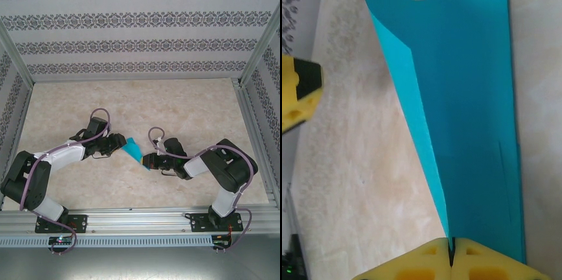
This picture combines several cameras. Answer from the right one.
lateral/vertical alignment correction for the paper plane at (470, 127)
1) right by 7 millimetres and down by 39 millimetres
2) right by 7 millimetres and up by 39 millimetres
2
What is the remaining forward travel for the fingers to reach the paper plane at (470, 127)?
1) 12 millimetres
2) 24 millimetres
2
